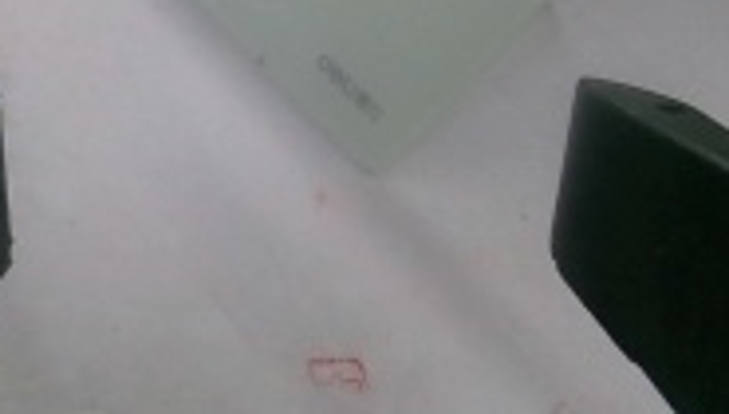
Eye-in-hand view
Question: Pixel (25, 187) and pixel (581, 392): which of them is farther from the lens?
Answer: pixel (581, 392)

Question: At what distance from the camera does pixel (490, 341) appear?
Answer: ~21.8 centimeters

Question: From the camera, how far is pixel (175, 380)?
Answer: ~17.1 centimeters

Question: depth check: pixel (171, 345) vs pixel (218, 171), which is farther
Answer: pixel (218, 171)

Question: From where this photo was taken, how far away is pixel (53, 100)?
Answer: ~19.4 centimeters

